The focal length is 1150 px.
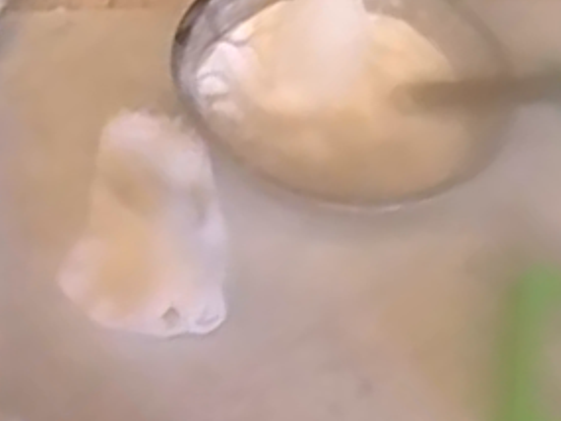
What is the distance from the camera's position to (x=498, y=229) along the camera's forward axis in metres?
0.586

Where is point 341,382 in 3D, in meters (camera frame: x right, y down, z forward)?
(0.027, 0.077, 0.523)

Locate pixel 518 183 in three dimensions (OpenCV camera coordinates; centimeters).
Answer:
(11.8, -1.3, 59.7)

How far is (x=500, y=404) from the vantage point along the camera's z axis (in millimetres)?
519

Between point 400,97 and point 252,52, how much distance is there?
79 mm

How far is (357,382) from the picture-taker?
0.525 metres

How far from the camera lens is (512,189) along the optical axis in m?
0.596

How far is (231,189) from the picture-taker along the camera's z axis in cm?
56.2

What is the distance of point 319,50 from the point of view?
23.60 inches

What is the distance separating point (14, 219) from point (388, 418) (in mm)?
195

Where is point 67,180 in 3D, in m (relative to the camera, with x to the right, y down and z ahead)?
(-0.104, -0.015, 0.560)

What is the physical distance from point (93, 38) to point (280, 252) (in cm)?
17.2

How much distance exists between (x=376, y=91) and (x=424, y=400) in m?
0.166

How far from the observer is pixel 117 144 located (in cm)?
54.9

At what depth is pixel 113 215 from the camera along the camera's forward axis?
53.9 centimetres

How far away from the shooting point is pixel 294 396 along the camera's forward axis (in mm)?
516
